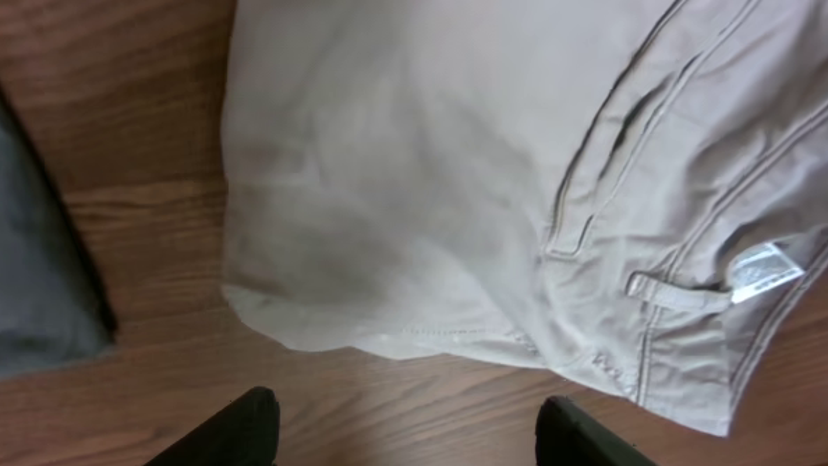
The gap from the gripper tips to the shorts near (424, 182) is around 0.107 meters.
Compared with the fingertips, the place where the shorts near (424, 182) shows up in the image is higher.
